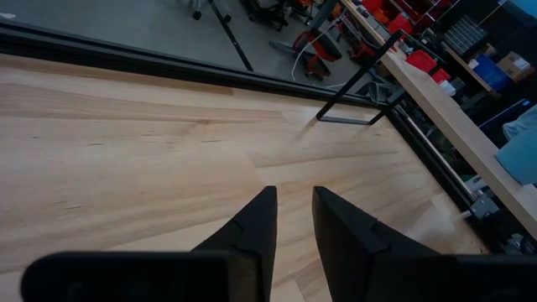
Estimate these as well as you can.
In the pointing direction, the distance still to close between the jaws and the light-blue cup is 23.5cm.
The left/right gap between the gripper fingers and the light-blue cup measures 31.2cm right.
